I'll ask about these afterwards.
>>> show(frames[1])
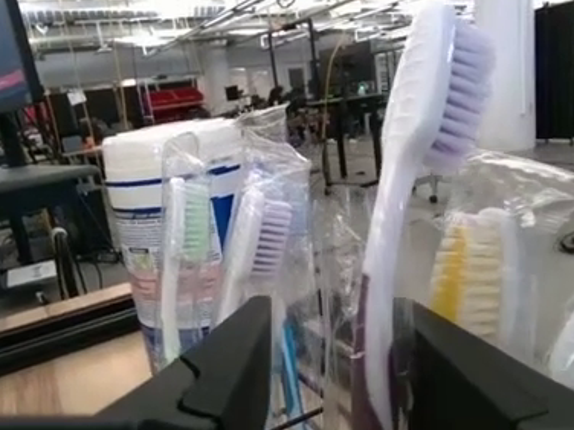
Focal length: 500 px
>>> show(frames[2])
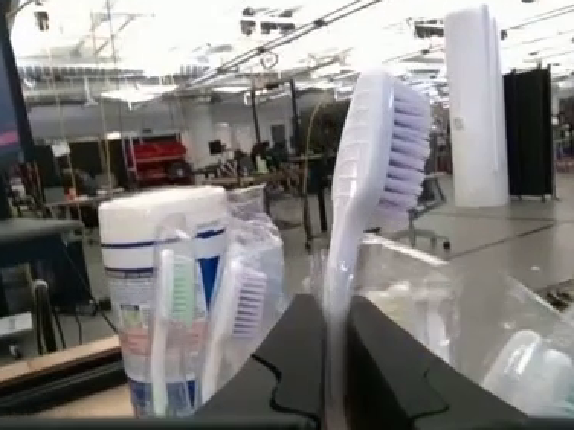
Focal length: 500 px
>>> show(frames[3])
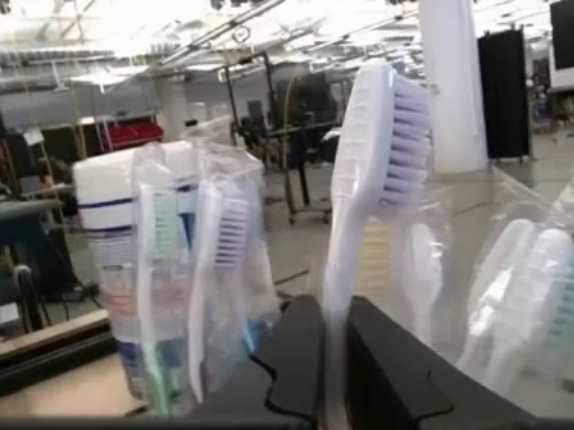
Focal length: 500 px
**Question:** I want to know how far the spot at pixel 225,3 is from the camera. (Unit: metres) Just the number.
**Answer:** 5.52

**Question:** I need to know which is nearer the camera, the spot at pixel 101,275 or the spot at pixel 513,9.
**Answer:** spot at pixel 101,275

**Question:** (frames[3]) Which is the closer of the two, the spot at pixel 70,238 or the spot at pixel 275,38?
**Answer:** spot at pixel 70,238

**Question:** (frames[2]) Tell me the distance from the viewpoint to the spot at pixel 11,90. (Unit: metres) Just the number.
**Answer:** 0.77

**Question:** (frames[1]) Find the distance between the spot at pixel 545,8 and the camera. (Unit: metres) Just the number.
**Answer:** 5.43

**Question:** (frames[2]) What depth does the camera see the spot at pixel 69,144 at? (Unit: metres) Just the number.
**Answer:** 5.13

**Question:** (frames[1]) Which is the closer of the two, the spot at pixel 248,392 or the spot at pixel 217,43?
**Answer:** spot at pixel 248,392

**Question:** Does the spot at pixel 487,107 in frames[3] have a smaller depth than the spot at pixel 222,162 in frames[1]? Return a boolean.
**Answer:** false

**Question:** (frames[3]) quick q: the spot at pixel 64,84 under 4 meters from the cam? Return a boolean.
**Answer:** false

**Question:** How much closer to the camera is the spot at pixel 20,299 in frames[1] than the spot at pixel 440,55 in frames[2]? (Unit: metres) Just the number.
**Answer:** 3.12

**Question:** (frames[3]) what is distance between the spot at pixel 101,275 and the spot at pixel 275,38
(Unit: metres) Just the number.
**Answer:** 5.68

